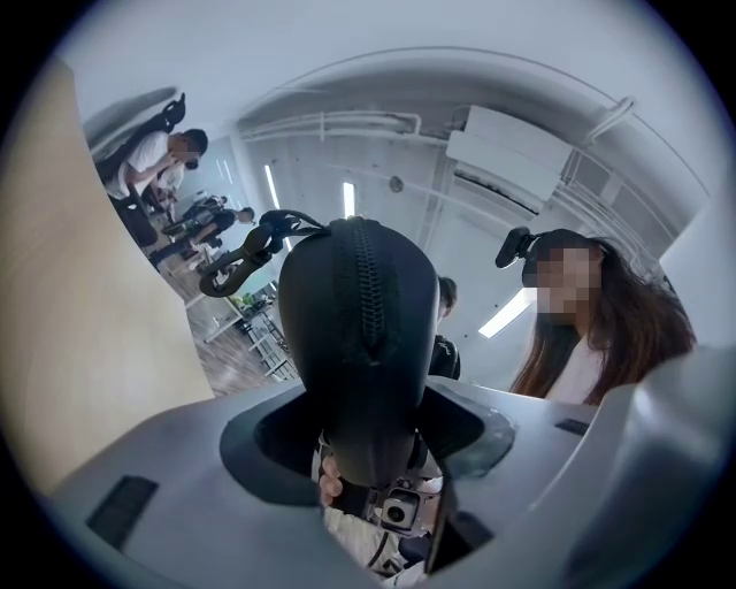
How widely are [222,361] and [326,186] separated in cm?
398.4

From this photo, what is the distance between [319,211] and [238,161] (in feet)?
8.274

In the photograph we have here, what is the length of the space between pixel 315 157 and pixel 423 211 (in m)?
2.872

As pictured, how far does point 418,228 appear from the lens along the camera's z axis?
2.607 m

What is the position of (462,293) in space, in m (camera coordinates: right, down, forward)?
(1.580, 0.037, 2.749)

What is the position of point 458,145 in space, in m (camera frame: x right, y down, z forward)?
(0.775, -1.282, 1.159)

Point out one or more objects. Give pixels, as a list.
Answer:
- zip (365, 289)
- case (358, 346)

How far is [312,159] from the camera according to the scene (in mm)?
3344

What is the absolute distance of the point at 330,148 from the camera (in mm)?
2869

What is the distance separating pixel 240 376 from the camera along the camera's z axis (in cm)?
226.8

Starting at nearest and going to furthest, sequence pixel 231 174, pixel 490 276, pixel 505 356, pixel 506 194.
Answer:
pixel 506 194
pixel 490 276
pixel 505 356
pixel 231 174

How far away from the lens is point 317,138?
9.463ft

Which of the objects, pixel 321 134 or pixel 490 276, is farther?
pixel 490 276

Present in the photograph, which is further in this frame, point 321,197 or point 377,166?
point 321,197

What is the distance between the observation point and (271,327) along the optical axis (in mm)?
4555

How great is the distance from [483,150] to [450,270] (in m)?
1.875

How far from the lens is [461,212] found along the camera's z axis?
6.763ft

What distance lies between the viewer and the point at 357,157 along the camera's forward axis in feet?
8.663
